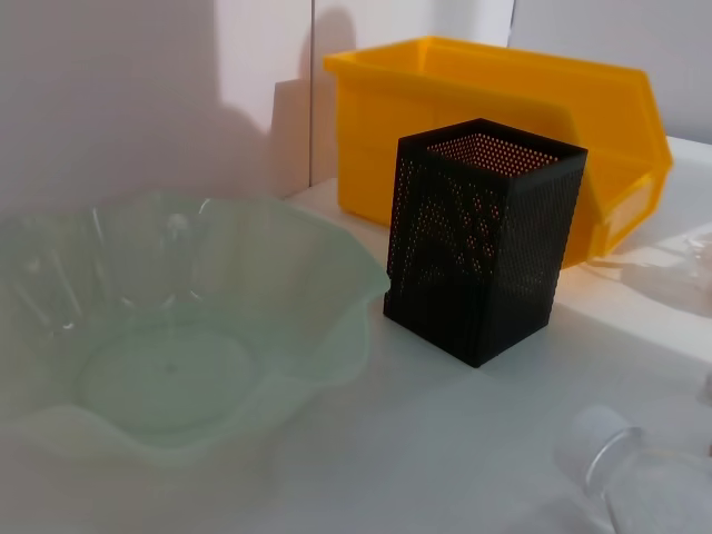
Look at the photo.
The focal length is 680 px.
> Find the distance between the point at (200, 501) and the camera. Report lengths in mm. Roughly is fine.
278
> Report the point-to-point distance between the pen holder at (485, 234) and the fruit plate at (166, 334). Report lengths in mm. Roughly is fine.
184
> How far is the fruit plate at (166, 334) from me, looking through this camera in mm? Roughly is fine.
381
> Checking: how far is the pen holder at (485, 234) from my camera right now in mm? Roughly is fine.
332
> Quick one: depth of the point at (22, 315) in mm? Roughly is fine.
349
> what is distance of the point at (310, 238) to the camera
Report lengths in mm. Roughly is fine.
402
> How far off is the point at (183, 160) from whoever took this picture in mm? Roughly is fine.
458
> Taking depth into account, what's the distance between the point at (310, 238) and the point at (184, 412) in mm? Roughly is fine.
129
